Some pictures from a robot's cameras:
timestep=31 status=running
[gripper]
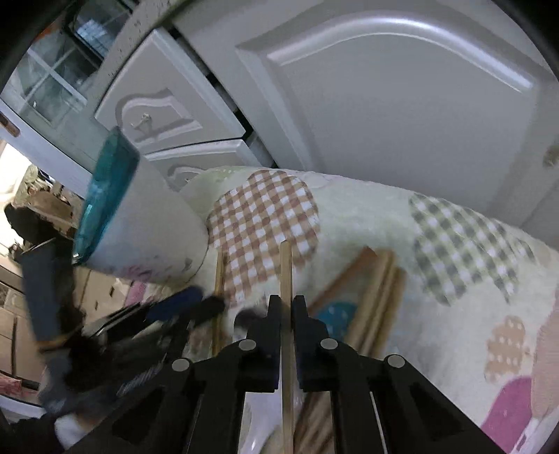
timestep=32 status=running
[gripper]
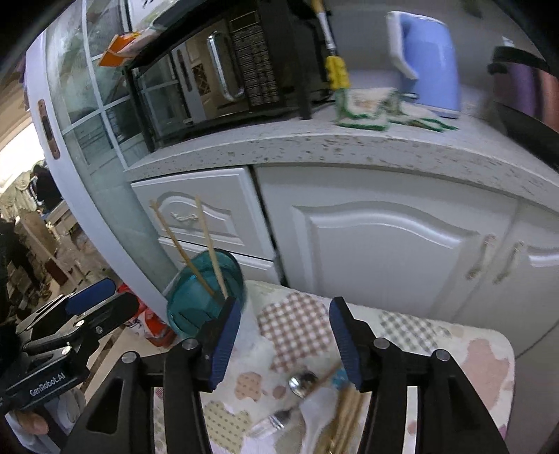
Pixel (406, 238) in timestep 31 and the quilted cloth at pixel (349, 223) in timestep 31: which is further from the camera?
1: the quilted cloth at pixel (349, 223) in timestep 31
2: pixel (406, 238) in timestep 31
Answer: 1
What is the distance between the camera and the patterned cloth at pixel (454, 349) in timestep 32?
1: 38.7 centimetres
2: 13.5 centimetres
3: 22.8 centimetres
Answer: 3
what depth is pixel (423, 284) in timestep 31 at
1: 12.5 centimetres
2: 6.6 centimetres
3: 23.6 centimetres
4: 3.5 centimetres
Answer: 1
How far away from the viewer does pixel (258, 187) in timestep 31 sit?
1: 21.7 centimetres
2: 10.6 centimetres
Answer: 1
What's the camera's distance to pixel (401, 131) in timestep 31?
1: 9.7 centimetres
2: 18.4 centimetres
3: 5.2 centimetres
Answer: 2
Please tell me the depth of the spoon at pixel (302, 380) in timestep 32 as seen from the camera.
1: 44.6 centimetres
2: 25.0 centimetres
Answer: 2
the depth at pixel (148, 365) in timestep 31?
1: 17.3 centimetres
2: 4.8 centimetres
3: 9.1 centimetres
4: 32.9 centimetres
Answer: 3
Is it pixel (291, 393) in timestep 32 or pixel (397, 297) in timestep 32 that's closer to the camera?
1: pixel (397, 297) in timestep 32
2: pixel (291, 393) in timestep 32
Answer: 2
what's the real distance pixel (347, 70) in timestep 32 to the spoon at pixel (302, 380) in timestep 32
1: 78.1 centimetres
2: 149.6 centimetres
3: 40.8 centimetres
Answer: 1
